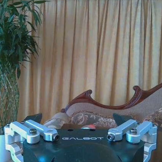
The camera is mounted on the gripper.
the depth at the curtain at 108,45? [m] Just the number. 2.40
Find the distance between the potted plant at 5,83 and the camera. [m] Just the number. 1.74
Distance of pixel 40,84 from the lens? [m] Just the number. 2.43
